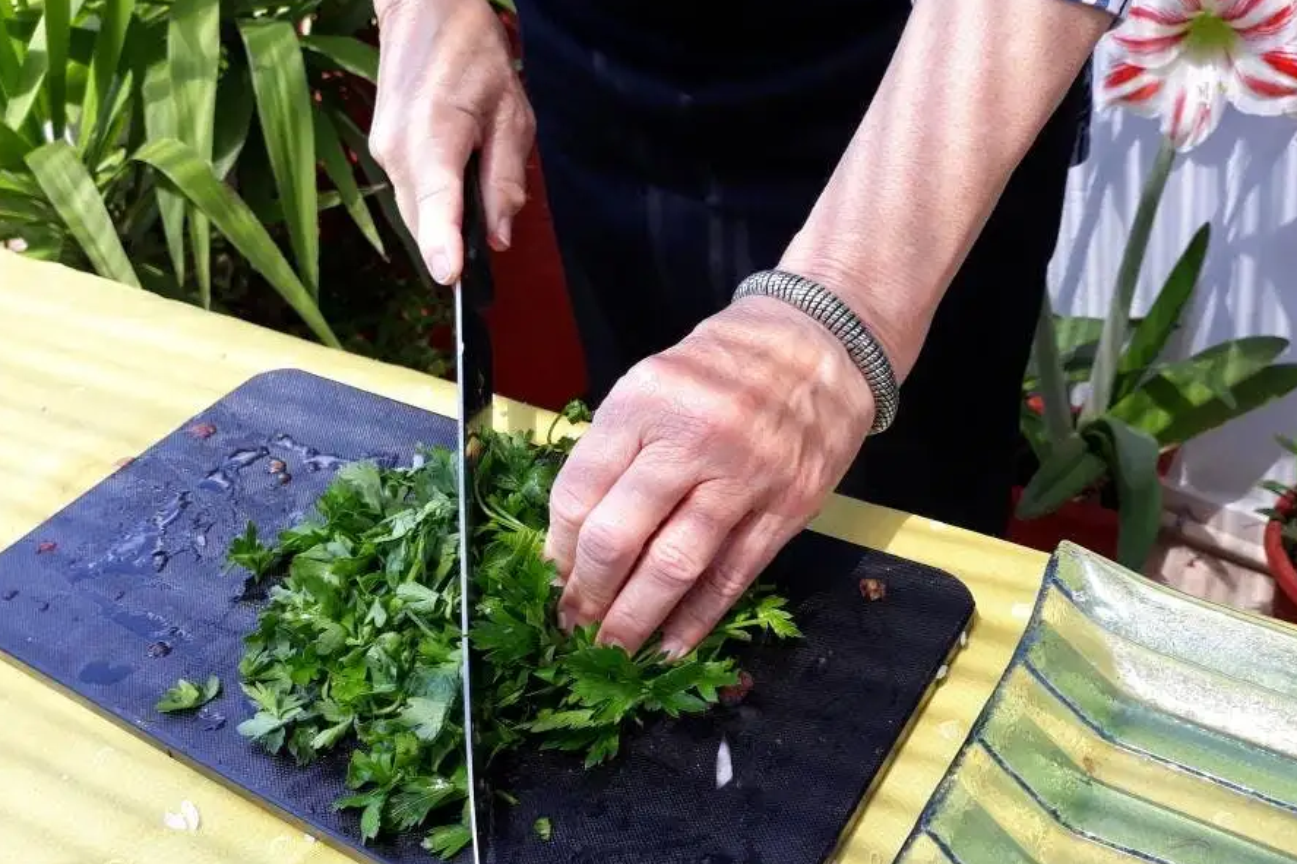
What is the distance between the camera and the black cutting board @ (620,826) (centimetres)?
Around 58.4 centimetres

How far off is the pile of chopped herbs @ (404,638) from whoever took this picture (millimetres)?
Around 619 millimetres

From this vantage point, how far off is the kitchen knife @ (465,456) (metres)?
Around 0.639 metres

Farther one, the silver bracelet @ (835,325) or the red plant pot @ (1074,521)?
The red plant pot

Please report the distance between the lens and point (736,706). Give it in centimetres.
Around 61.8 centimetres

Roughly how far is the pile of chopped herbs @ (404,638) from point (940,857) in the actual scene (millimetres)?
Around 204 millimetres

